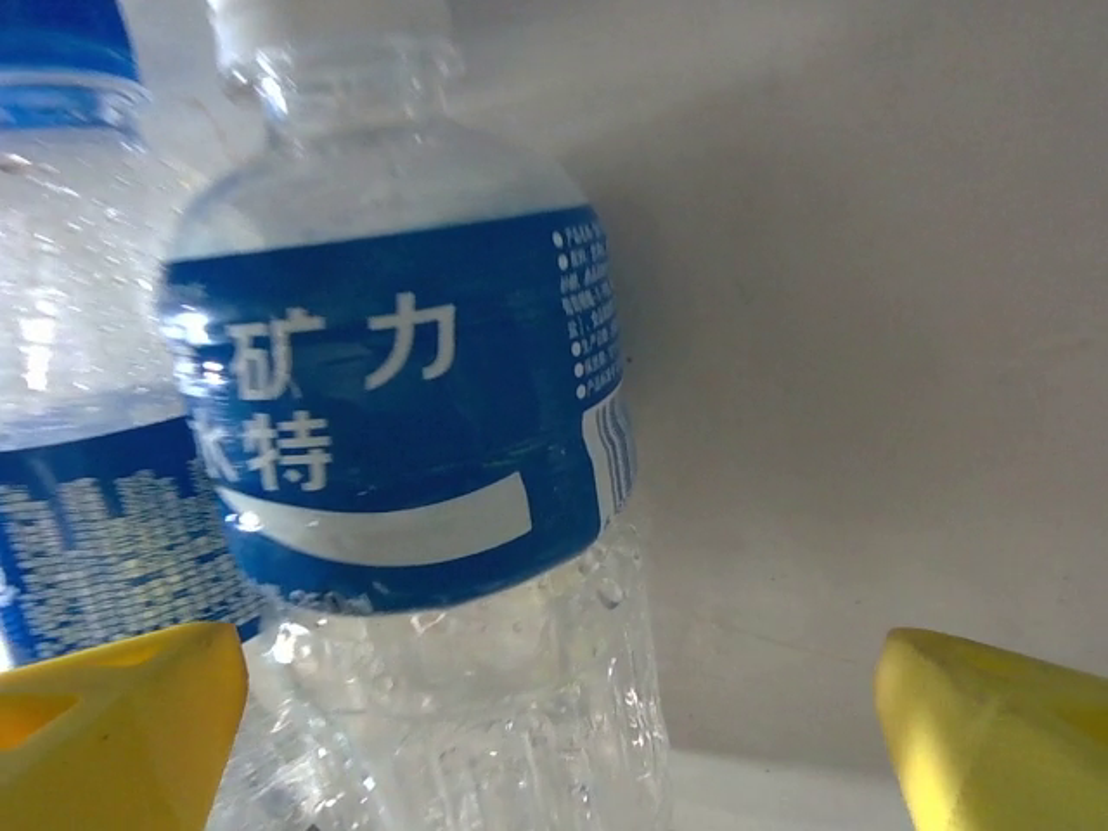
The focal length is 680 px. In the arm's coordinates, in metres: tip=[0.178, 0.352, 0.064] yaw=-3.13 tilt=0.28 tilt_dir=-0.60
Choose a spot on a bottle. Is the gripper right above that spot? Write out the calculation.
Bottle: pixel (390, 328)
Going straight down, the gripper lands at: (613, 510)
Offset right in the image ≈ -0.016 m
Offset up in the image ≈ 0.048 m
Image right, in the arm's axes = (cos(yaw), sin(yaw)) = (cos(-3.13), sin(-3.13)) = (-1.000, -0.012)
Image up, in the arm's axes = (-sin(yaw), cos(yaw)) = (0.012, -1.000)
Move = offset right × image right + offset up × image up = -0.016 × (-1.000, -0.012) + 0.048 × (0.012, -1.000) = (0.017, -0.048) m
New position = tip + move = (0.178, 0.352) + (0.017, -0.048) = (0.195, 0.304) m
Length of the move = √(0.017² + (-0.048)²) = 0.051 m
Lined up (within 0.02 m)? 0.051 ≥ 0.02, so no
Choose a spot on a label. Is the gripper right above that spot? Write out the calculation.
Label: pixel (412, 431)
Going straight down, the gripper lands at: (613, 510)
Offset right in the image ≈ -0.016 m
Offset up in the image ≈ 0.036 m
Image right, in the arm's axes = (cos(yaw), sin(yaw)) = (cos(-3.13), sin(-3.13)) = (-1.000, -0.012)
Image up, in the arm's axes = (-sin(yaw), cos(yaw)) = (0.012, -1.000)
Move = offset right × image right + offset up × image up = -0.016 × (-1.000, -0.012) + 0.036 × (0.012, -1.000) = (0.016, -0.036) m
New position = tip + move = (0.178, 0.352) + (0.016, -0.036) = (0.194, 0.316) m
Length of the move = √(0.016² + (-0.036)²) = 0.039 m
Lined up (within 0.02 m)? 0.039 ≥ 0.02, so no
